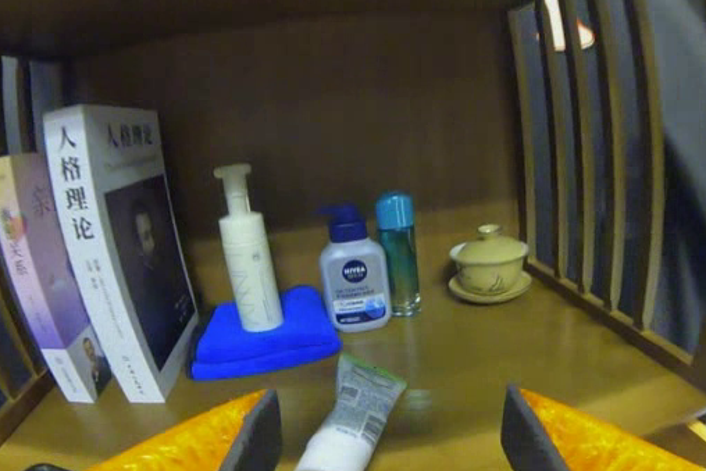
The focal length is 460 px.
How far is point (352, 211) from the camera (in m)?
0.41
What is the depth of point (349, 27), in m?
0.49
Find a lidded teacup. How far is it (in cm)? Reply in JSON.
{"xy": [489, 263], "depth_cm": 45.1}
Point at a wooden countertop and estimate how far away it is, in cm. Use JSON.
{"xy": [471, 367], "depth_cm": 34.6}
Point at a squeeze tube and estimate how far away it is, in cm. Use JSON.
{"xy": [349, 430], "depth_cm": 22.9}
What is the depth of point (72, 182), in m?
0.26
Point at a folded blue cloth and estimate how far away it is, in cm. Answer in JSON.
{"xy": [267, 343], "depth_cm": 36.4}
